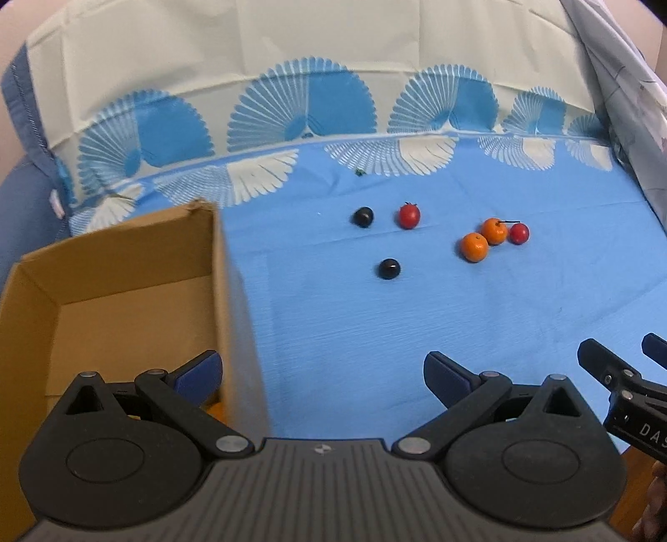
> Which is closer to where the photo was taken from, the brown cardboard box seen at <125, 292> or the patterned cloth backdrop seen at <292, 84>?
brown cardboard box
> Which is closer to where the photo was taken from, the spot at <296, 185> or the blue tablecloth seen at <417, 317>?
blue tablecloth seen at <417, 317>
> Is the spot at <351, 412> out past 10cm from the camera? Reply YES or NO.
YES
